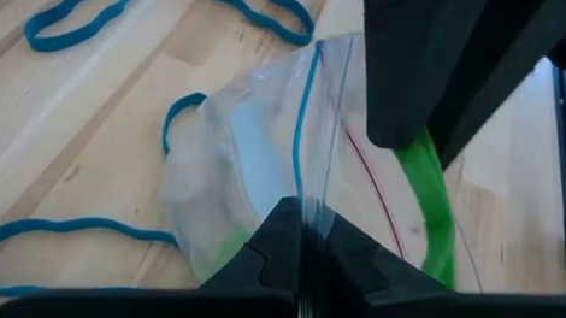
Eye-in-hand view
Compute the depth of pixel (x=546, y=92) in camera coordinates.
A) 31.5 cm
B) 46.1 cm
B)
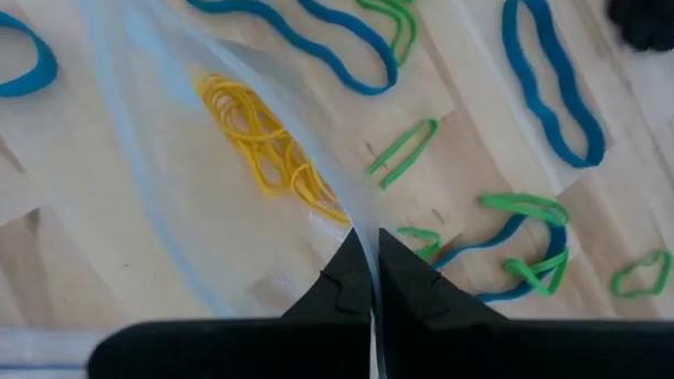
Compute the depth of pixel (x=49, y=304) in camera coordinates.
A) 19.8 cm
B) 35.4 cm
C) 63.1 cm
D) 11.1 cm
A)
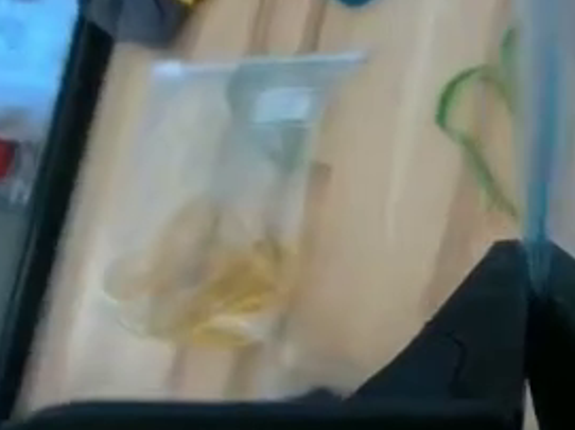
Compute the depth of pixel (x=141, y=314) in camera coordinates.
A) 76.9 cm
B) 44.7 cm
B)
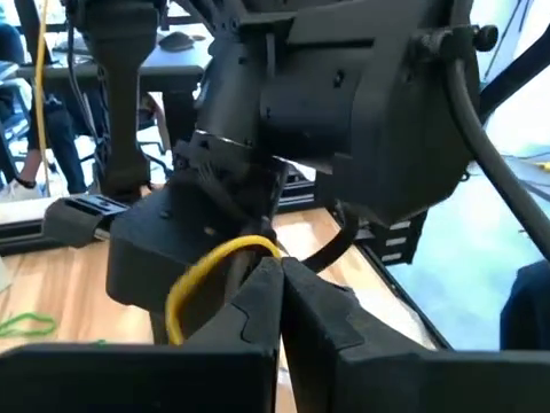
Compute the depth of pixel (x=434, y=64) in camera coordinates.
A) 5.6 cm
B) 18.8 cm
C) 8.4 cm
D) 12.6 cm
D)
